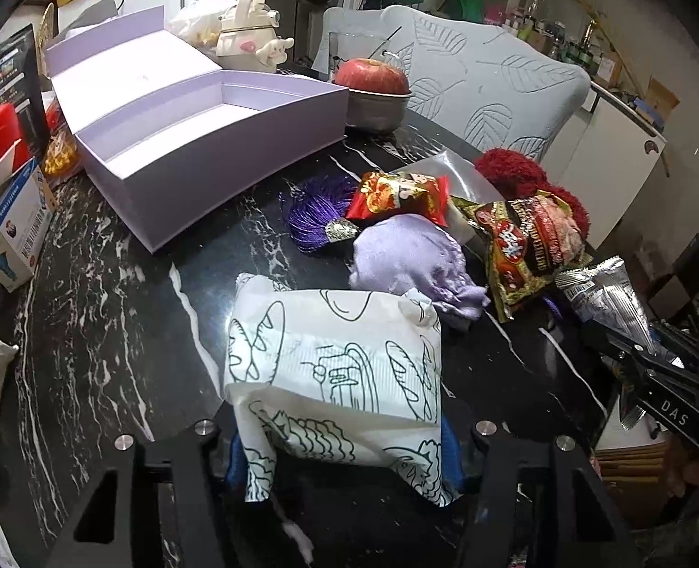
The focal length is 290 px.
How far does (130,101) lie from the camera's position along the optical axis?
216 mm

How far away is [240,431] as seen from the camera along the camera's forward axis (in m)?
0.07

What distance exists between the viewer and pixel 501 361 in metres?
0.14

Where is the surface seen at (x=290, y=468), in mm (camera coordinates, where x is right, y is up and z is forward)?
(-24, -76, 100)

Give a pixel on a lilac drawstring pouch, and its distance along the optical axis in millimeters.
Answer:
(409,264), 132 millimeters

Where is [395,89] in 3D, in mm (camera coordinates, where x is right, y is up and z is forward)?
(48, 197, 242)

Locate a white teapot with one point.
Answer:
(249, 42)

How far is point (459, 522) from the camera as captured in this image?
0.09 meters

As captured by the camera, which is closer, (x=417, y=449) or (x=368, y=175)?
(x=417, y=449)

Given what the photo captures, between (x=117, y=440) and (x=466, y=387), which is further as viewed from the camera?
(x=466, y=387)

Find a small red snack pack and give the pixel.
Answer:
(400, 195)

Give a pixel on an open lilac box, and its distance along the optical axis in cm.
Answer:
(212, 132), 15.1 cm

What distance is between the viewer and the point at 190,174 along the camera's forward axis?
0.16 metres

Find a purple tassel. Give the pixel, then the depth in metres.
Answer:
(315, 212), 0.182 metres

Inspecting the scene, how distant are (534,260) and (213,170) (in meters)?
0.21

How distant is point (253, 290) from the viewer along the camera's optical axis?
0.296ft

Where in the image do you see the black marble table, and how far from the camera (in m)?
(108,283), 0.140 m

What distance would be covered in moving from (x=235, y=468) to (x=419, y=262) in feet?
0.36

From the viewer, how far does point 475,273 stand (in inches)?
7.10

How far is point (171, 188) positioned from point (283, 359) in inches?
5.70

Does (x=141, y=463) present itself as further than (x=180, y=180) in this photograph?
No

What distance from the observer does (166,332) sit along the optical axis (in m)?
0.13

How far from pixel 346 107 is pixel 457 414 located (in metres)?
0.28
